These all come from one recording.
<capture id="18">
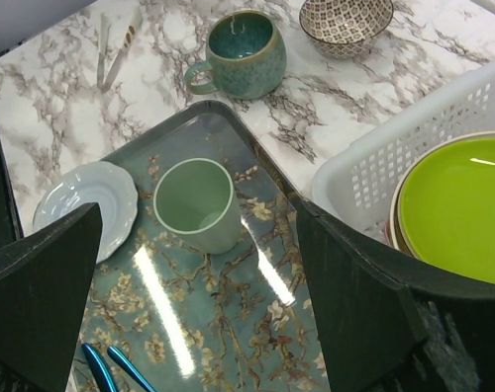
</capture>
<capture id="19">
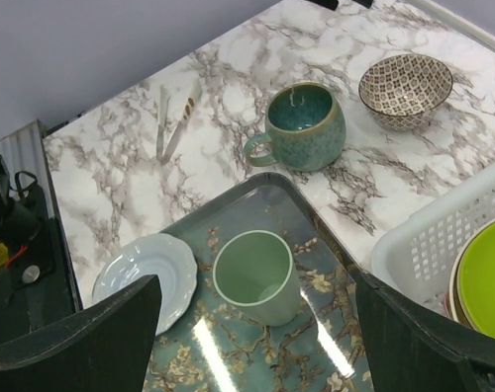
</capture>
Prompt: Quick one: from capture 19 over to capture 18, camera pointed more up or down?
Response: Down.

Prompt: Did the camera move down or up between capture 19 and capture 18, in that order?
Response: Down.

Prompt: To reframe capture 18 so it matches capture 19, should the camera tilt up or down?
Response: Up.

